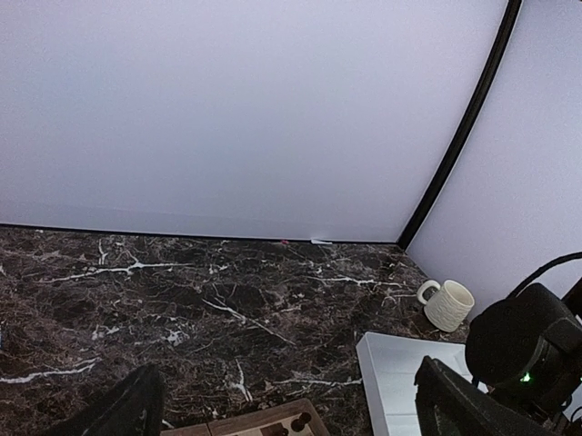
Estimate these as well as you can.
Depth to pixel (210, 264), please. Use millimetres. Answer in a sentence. Pixel (210, 264) sits 581 millimetres from the camera.
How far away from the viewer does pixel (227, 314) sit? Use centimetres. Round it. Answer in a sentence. Pixel (227, 314) lies at roughly 49 centimetres from the camera.
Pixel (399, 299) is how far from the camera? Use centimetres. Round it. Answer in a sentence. The z-distance from the camera to pixel (399, 299) is 69 centimetres.
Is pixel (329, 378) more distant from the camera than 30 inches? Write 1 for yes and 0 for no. 0
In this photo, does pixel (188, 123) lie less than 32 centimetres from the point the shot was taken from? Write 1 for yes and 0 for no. 0
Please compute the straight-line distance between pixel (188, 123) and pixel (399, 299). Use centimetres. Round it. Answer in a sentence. Pixel (188, 123) and pixel (399, 299) are 60 centimetres apart.
